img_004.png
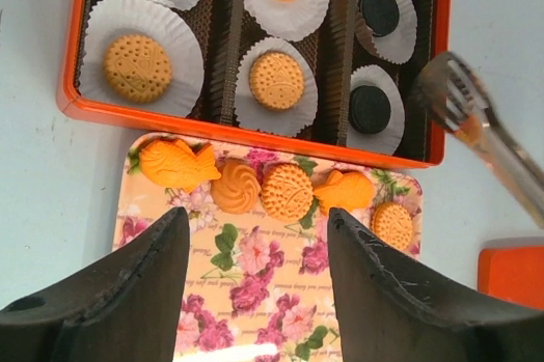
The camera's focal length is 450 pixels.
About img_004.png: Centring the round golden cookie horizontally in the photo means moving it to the right.
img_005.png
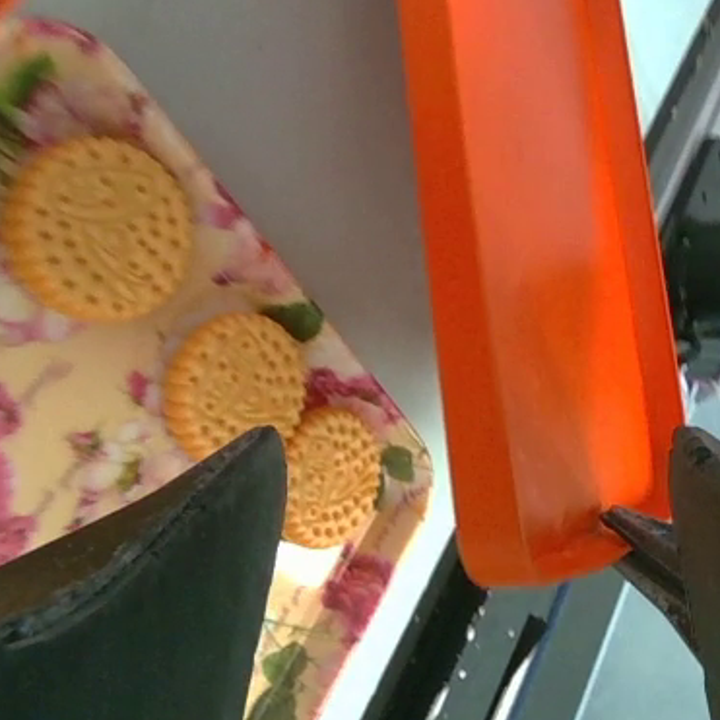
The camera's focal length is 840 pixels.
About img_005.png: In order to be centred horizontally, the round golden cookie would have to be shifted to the right.
